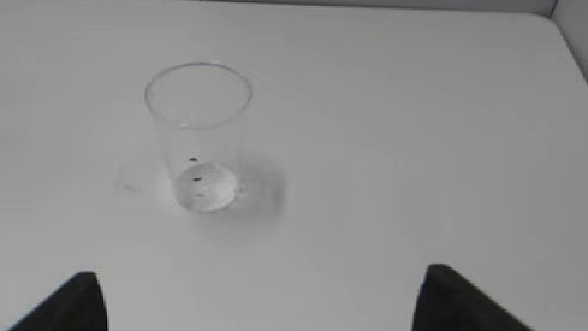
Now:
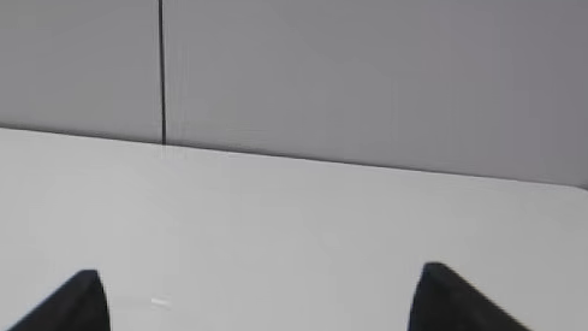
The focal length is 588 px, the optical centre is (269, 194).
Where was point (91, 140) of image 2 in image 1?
[145, 0]
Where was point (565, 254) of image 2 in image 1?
[513, 59]
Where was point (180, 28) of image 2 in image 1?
out of view
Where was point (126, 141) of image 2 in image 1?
[172, 0]
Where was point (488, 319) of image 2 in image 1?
on the gripper
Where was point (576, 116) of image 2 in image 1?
out of view
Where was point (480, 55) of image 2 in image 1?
out of view
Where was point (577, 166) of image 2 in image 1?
out of view
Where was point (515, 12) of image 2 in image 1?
out of view
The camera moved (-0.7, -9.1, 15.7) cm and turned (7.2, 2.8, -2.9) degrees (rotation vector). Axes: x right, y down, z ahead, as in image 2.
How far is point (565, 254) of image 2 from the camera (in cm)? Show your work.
Match in image 1: (513, 59)
Lens distortion: small
Corrected for the turn = (513, 59) rotated by (-7.2, -2.8, 2.9) degrees = (480, 148)
Disparity in y = 148 - 254 = -106 px
Pixels from centre = 148 - 194 = -46 px
Depth = (focal length × move down - pixels from centre × move ahead) / disparity = (588 × (-9.1) - (-46) × 15.7) / (-106) = (-5350.8 - (-722.2)) / (-106) = -4628.6 / (-106) = 43.7 cm
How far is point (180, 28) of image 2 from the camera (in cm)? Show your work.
Match in image 1: out of view, so can't triangulate
Depth by eye ≈ 46.6 cm
